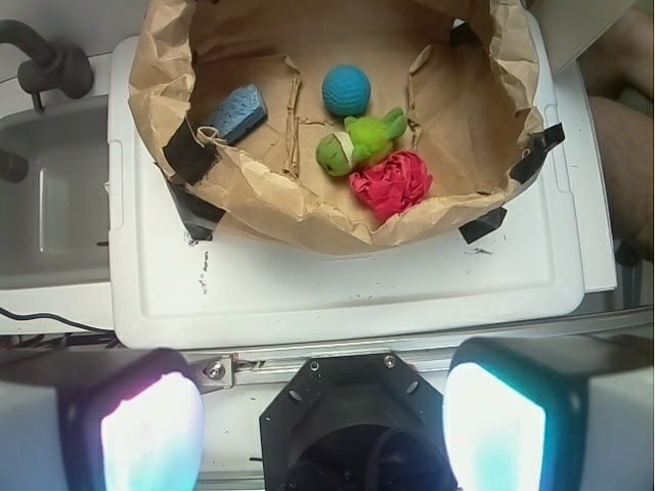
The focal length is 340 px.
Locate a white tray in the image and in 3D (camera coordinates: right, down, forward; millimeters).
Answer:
[338,286], at (23, 31, 285)

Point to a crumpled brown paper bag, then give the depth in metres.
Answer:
(266, 189), 0.170 metres

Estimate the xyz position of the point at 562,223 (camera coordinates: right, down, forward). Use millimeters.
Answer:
(220, -24, 283)

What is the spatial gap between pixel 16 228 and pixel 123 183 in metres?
0.170

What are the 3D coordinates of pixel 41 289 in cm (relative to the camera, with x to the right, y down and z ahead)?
(-25.9, 3.8, 30.7)

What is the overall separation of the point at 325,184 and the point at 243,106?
0.095 meters

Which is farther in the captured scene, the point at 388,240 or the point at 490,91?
the point at 490,91

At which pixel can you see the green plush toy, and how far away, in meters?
(355, 141), 0.264 meters

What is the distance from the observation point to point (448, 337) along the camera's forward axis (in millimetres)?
279

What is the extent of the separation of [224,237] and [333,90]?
5.96 inches

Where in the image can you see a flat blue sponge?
(236, 110)

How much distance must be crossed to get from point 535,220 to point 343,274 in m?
0.175

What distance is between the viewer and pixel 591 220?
284 mm

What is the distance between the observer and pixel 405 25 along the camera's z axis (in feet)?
0.951

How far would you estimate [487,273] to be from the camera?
0.926 ft

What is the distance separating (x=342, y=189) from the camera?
288 mm

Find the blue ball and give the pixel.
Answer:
(347, 89)

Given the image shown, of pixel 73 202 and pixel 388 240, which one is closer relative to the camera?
pixel 388 240

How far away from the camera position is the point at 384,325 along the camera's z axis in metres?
0.280

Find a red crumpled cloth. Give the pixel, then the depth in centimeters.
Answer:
(392, 182), 25.7 centimeters

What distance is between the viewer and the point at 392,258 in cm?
28.6

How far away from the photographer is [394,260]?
285 mm

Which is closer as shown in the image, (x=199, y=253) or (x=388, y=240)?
(x=388, y=240)
